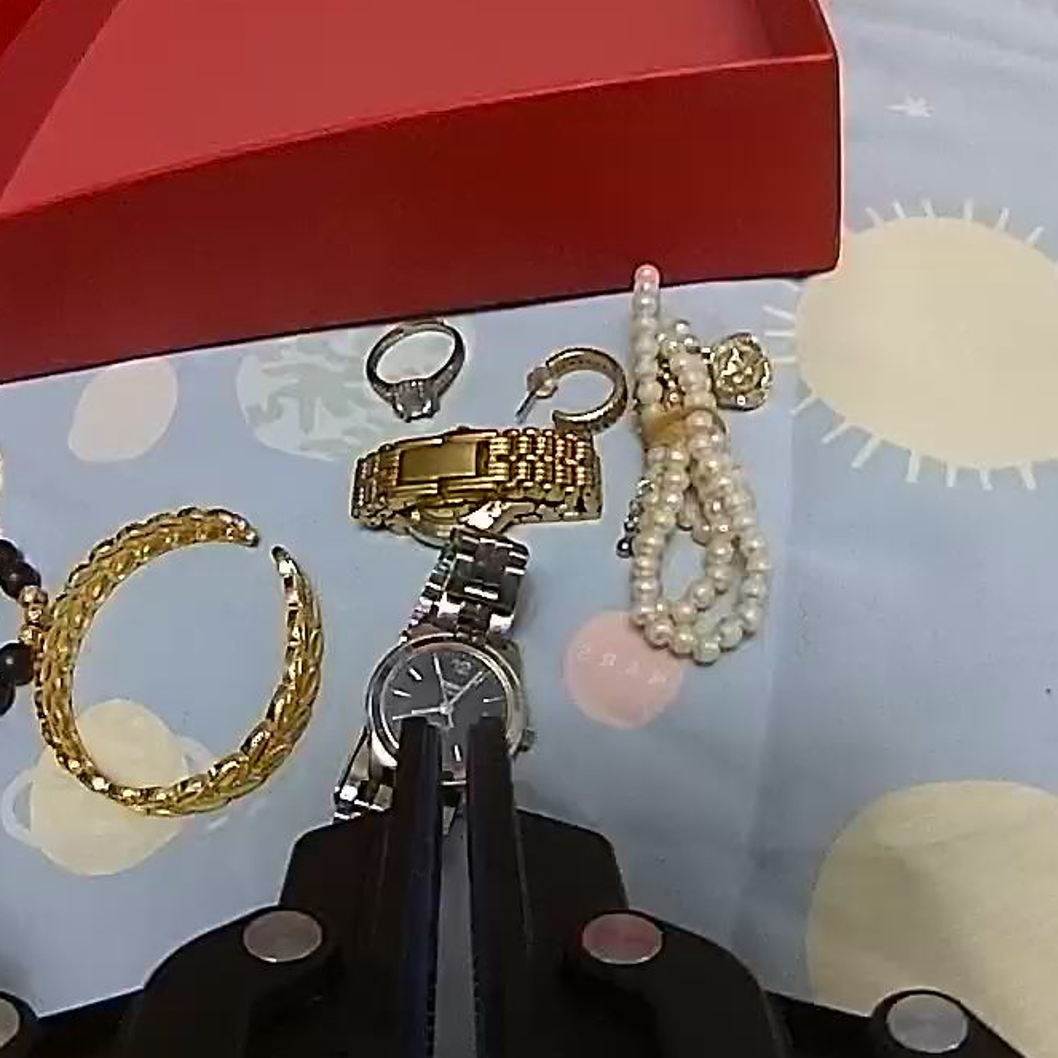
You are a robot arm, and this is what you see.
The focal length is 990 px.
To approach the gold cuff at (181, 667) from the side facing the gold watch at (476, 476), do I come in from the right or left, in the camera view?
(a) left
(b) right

b

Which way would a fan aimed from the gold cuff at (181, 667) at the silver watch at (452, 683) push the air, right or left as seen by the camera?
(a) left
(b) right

b

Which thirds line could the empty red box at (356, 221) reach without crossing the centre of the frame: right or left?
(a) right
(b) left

b

